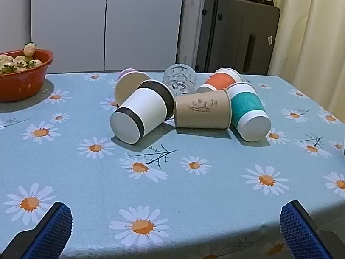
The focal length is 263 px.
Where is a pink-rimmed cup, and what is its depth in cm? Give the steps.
Location: (127, 85)
Opposite edges: (114, 95), (140, 72)
Size in the image = √((140 - 114)² + (95 - 72)²) = 35 px
Physical size ≈ 6.2 cm
Depth = focal length · physical size / size in the image = 263 · 6.2 / 35 = 46.6 cm
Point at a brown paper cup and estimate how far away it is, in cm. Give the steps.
Location: (201, 111)
Opposite edges: (174, 109), (230, 109)
Size in the image = 230 - 174 = 56 px
Physical size ≈ 8.9 cm
Depth = focal length · physical size / size in the image = 263 · 8.9 / 56 = 41.8 cm
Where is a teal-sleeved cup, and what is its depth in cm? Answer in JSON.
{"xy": [248, 111], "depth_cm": 41.2}
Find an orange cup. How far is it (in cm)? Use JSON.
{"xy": [221, 80], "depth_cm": 50.3}
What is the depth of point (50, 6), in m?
1.395
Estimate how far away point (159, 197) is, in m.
0.301
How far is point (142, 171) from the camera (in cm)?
33.8
